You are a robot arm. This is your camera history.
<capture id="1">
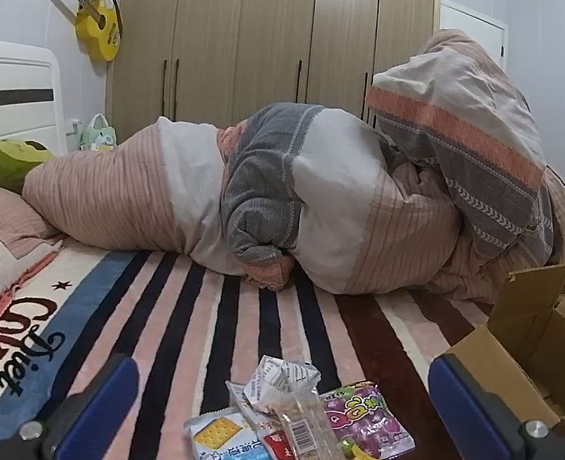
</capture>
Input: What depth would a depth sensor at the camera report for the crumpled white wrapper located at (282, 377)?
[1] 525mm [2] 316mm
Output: 2
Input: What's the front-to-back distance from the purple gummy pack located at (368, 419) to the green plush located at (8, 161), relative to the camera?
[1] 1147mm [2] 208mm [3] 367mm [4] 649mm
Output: 3
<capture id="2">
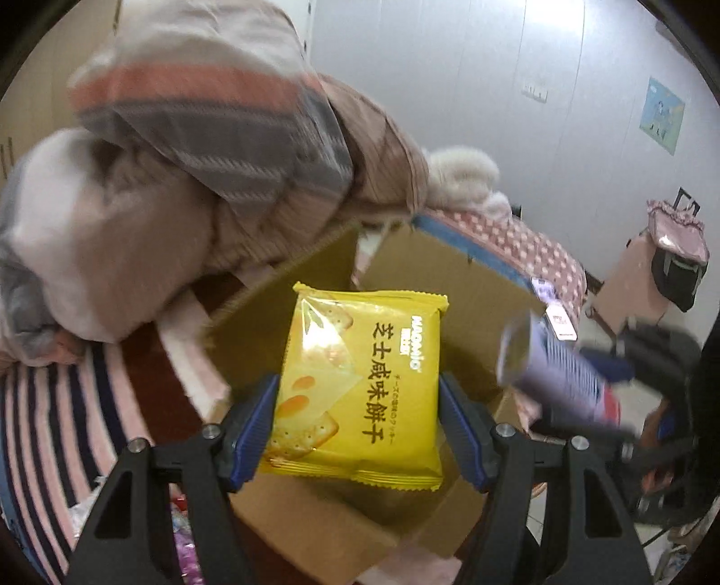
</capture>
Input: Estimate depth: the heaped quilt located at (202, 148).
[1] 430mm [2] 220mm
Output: 2
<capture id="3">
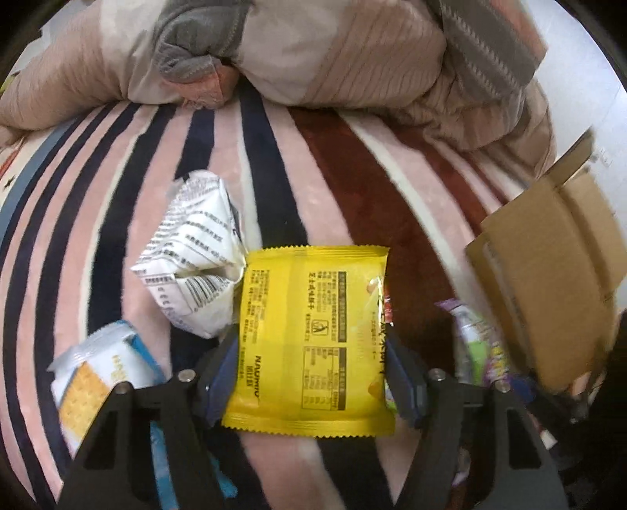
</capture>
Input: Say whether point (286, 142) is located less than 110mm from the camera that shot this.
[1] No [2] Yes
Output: 1
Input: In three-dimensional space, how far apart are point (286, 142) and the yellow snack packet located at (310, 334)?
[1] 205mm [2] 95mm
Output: 1
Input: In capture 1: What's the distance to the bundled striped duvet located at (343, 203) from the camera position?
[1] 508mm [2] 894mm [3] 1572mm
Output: 1
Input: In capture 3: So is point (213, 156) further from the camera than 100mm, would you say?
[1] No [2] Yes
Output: 2
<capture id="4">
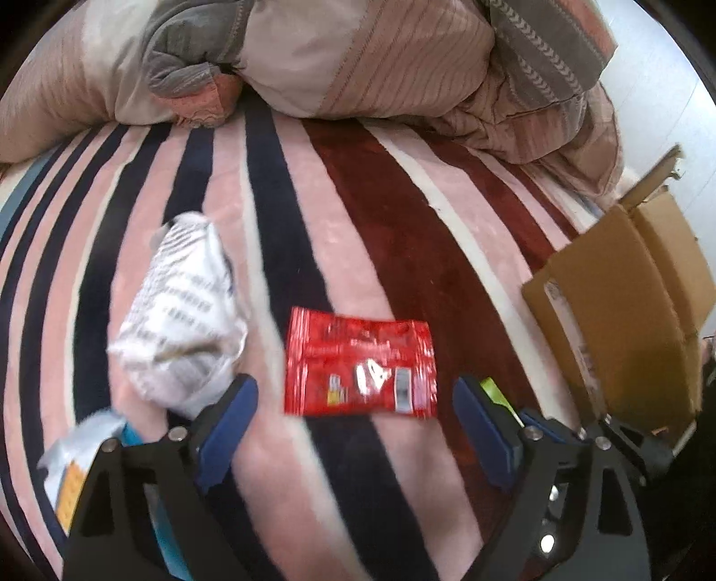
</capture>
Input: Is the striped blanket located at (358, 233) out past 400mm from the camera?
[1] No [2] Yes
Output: 1
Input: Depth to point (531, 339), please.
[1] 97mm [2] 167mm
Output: 2
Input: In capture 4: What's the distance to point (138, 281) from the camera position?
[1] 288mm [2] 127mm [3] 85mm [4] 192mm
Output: 2
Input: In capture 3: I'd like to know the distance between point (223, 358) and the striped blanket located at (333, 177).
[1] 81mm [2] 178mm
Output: 2
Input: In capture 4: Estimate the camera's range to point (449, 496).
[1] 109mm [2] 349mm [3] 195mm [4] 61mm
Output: 1
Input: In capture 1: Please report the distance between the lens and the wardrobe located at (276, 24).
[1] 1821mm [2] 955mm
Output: 1
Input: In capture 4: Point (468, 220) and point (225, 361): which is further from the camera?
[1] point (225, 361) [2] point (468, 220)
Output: 2
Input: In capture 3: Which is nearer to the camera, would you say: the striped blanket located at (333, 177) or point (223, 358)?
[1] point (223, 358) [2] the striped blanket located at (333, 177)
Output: 1
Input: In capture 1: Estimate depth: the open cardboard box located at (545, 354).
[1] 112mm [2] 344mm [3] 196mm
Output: 2
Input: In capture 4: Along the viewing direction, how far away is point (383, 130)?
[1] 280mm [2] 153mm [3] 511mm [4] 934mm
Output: 1
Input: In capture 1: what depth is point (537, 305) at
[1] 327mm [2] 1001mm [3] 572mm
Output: 1
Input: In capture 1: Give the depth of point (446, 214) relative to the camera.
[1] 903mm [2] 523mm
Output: 2
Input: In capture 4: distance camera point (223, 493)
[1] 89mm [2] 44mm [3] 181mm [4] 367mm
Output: 1
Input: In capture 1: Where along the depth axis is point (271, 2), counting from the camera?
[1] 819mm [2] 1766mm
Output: 2
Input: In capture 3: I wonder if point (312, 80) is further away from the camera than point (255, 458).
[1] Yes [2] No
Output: 1
